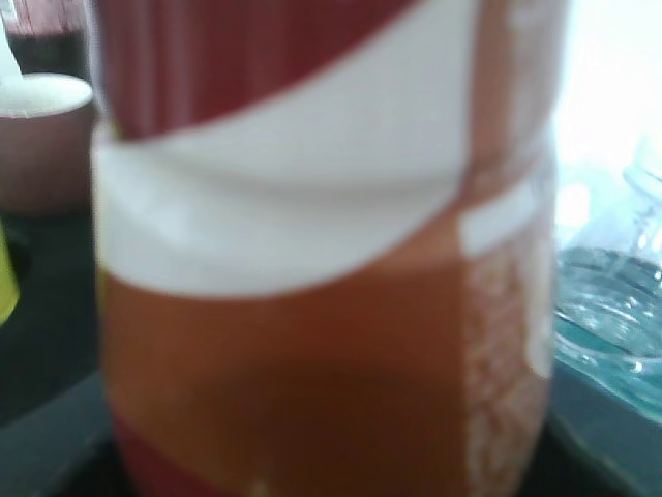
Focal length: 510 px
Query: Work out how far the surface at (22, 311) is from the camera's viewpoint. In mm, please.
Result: 273
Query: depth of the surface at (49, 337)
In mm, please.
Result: 257
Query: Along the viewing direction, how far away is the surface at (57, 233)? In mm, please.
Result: 329
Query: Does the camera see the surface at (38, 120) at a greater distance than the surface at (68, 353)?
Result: yes
